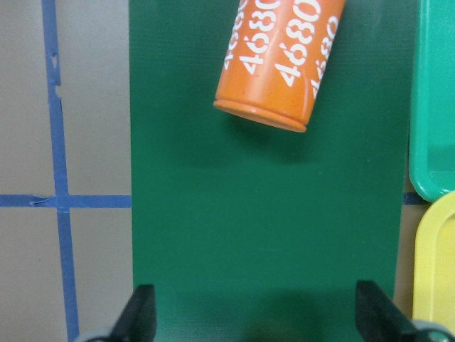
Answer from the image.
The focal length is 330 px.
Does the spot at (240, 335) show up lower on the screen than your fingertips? yes
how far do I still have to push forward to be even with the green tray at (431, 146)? 90 millimetres
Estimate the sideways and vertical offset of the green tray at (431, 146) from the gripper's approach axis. right by 139 millimetres, up by 69 millimetres
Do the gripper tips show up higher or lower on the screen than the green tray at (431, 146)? lower
